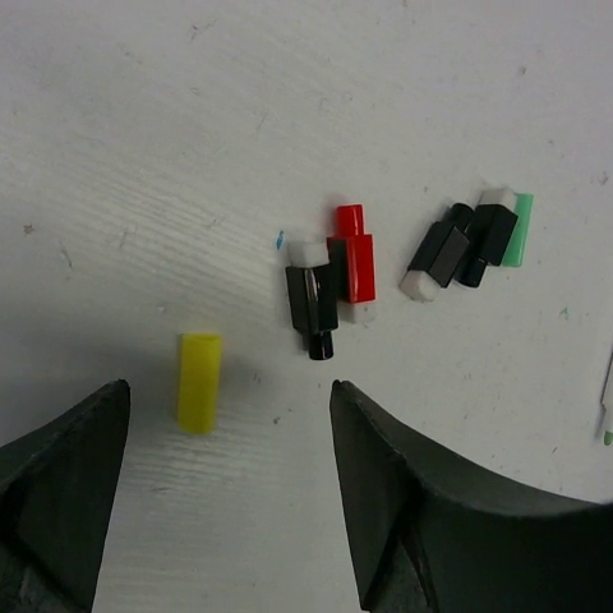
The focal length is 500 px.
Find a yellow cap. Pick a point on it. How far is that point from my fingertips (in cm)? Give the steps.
Where the fingertips would meet: at (237, 392), depth: about 14.8 cm
Yellow cap: at (199, 385), depth: about 15.7 cm
Ahead = object depth - fingertip depth = 15.7 - 14.8 = 0.9 cm
Right of the fingertips: about -1.2 cm
Down from the fingertips: about -0.1 cm
Straight-line distance = sqrt(ahead^2 + right^2 + down^2) = sqrt(0.9^2 + (-1.2)^2 + (-0.1)^2) = 1.5 cm
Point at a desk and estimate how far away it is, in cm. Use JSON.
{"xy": [40, 153], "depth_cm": 13.5}
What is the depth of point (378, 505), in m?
0.095
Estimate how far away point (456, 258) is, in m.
0.188
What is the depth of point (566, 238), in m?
0.232
